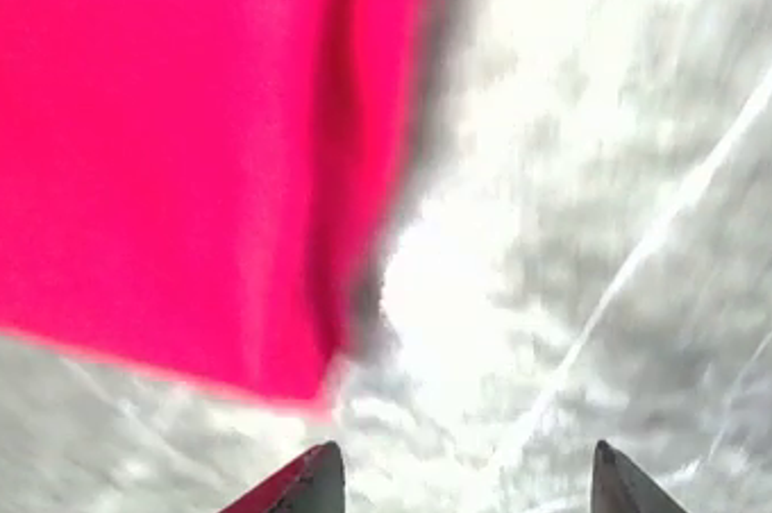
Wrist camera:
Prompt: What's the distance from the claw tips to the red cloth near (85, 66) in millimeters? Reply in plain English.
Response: The Euclidean distance from the gripper fingertips to the red cloth near (85, 66) is 119mm.

